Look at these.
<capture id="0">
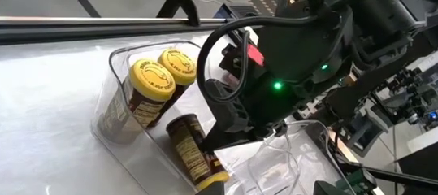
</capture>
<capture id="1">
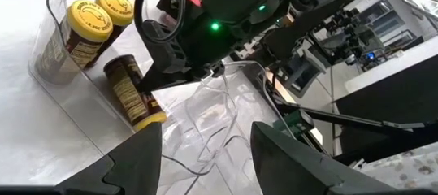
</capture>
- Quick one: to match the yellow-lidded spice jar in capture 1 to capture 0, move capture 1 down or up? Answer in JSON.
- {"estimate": "down"}
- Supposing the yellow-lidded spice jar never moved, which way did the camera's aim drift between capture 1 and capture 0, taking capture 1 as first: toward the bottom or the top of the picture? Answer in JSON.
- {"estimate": "the top"}
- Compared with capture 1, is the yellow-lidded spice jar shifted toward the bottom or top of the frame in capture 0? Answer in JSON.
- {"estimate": "bottom"}
